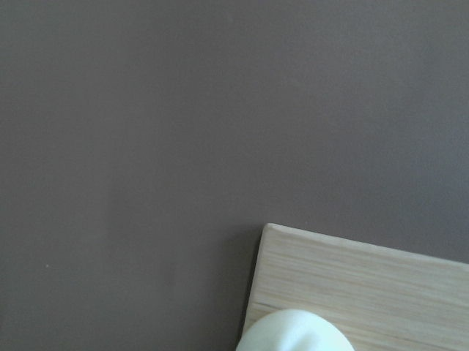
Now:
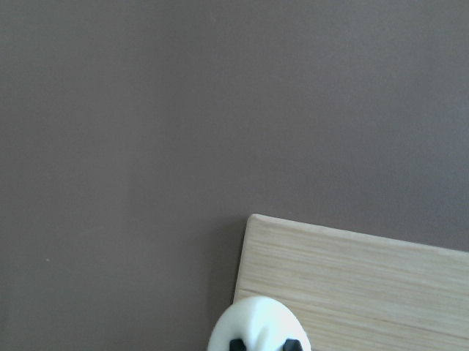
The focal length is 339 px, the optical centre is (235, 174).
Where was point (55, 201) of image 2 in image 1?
[57, 204]
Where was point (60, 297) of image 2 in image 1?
[60, 306]
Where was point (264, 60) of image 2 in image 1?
[283, 62]
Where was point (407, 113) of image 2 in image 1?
[431, 122]
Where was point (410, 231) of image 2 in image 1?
[432, 245]
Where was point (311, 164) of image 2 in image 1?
[329, 173]
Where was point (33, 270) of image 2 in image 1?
[31, 277]
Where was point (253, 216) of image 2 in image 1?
[269, 225]
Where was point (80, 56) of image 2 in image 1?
[89, 52]
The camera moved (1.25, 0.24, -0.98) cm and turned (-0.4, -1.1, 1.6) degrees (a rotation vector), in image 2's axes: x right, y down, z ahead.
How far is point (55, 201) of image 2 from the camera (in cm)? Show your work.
Match in image 1: (57, 204)
Lens distortion: small
Corrected for the turn = (57, 204) rotated by (0.4, 1.1, -1.6) degrees = (66, 206)
Parallax in x = 66 − 55 = 11 px
Pixels from centre = 66 − 235 = -169 px
Depth = (focal length × move right − pixels from centre × move ahead) / parallax = (339 × 1.25 − (-169) × (-0.98)) / 11 = (423.75 − 165.62) / 11 = 258.13 / 11 = 23.5 cm
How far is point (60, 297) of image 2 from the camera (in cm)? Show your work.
Match in image 1: (60, 306)
Lens distortion: small
Corrected for the turn = (60, 306) rotated by (0.4, 1.1, -1.6) degrees = (72, 307)
Parallax in x = 72 − 60 = 12 px
Pixels from centre = 72 − 235 = -163 px
Depth = (focal length × move right − pixels from centre × move ahead) / parallax = (339 × 1.25 − (-163) × (-0.98)) / 12 = (423.75 − 159.74) / 12 = 264.01 / 12 = 22.0 cm
